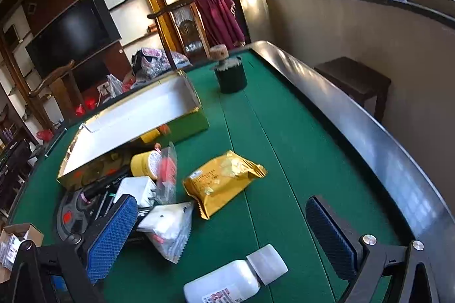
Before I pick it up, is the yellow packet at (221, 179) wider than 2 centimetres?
Yes
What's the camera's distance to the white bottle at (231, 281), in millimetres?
About 120 millimetres
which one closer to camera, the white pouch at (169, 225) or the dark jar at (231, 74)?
The white pouch
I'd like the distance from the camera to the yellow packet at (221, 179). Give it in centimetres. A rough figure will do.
About 20 centimetres
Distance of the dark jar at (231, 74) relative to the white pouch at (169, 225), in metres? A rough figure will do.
About 0.29 metres
